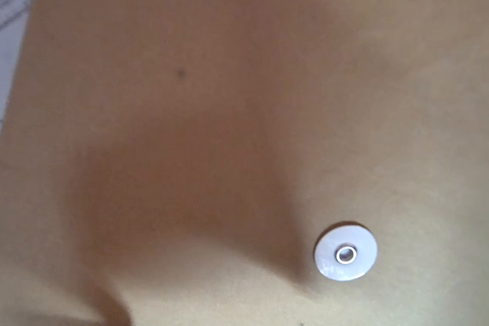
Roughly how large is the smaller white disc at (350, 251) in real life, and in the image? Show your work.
Physical size ≈ 2.7 cm
Opposite edges: (314, 257), (377, 248)
Apparent size = √((377 - 314)² + (257 - 248)²) = 64 px
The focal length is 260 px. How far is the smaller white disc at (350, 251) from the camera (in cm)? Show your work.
Distance from the camera = focal length · physical size / apparent size = 260 · 2.7 / 64 = 11.0 cm
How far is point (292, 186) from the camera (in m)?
0.091
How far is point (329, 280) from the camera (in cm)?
10.9
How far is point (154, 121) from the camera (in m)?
0.076
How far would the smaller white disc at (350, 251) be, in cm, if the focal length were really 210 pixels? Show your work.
Distance from the camera = focal length · physical size / apparent size = 210 · 2.7 / 64 = 8.9 cm
